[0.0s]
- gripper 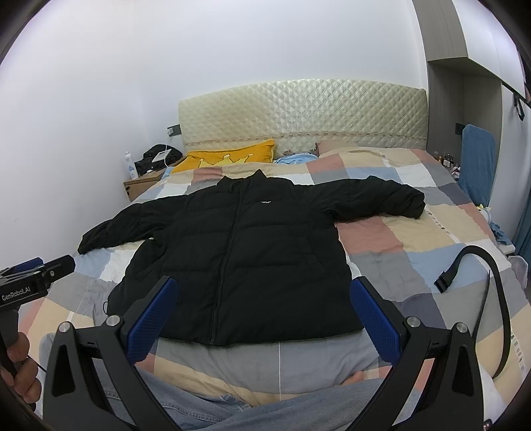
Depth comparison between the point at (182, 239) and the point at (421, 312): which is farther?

The point at (182, 239)

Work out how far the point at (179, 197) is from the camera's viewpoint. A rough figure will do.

About 805 millimeters

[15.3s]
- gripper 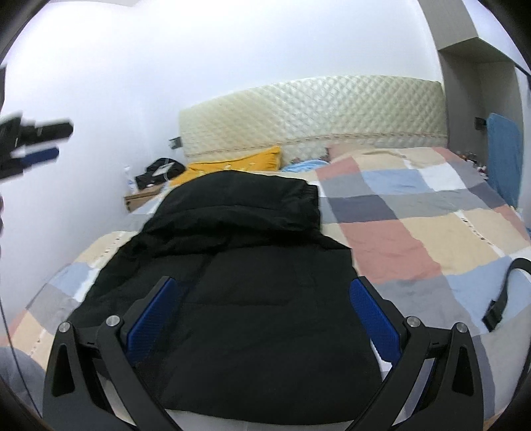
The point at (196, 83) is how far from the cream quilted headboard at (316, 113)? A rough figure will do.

About 866 millimeters

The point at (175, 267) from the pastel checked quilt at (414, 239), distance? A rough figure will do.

About 558 millimeters

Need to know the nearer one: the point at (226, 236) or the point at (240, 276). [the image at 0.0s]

The point at (240, 276)

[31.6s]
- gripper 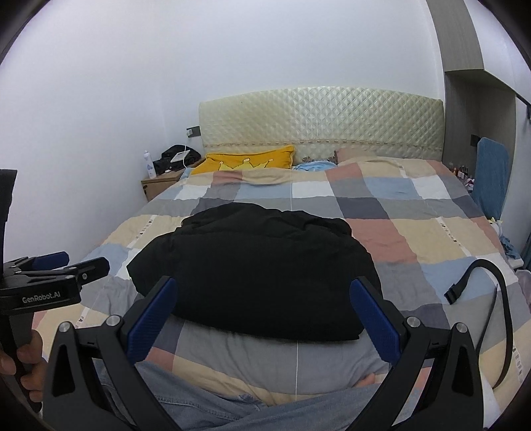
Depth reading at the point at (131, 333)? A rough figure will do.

About 60 millimeters

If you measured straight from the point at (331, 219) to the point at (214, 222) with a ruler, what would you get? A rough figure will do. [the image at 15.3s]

About 322 millimeters

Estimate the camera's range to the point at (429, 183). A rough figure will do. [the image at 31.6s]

About 755 millimeters

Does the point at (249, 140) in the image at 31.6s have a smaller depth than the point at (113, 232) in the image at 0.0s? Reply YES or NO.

NO

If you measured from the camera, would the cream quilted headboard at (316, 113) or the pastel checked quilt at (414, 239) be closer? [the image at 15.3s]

The pastel checked quilt

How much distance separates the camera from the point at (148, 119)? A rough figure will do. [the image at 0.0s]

About 1456 millimeters

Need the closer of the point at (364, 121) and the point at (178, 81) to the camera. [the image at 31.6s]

The point at (364, 121)

